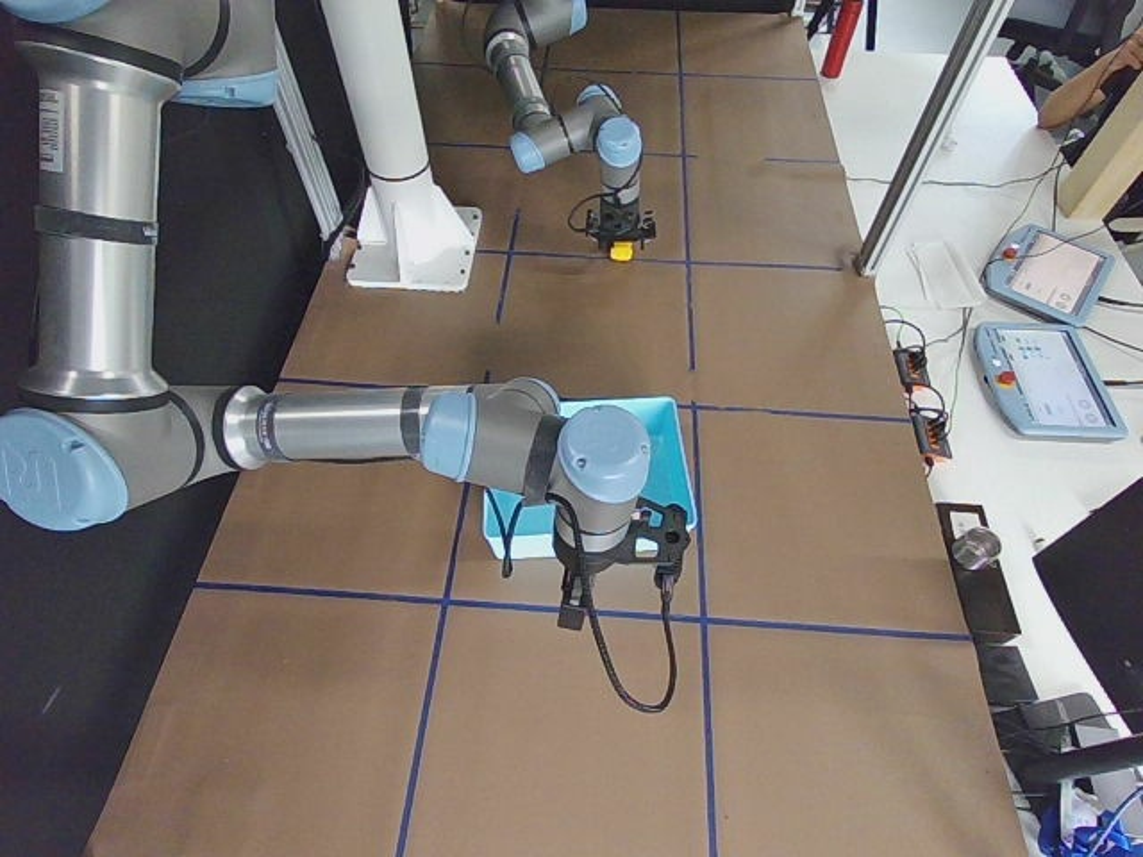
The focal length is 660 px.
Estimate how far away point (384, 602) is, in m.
1.02
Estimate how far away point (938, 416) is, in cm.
128.6
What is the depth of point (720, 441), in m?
1.20
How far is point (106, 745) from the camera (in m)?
1.00
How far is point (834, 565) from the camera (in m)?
1.06
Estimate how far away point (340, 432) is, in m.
0.70
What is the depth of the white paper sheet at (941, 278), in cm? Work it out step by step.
Endpoints: (923, 291), (959, 264)
Real size ~ 11.4 cm
Size in pixels = sqrt((959 - 923)**2 + (291 - 264)**2) = 45 px
Distance from the camera = focal length * real size / size in pixels = 660 * 11.4 / 45 = 167.2 cm
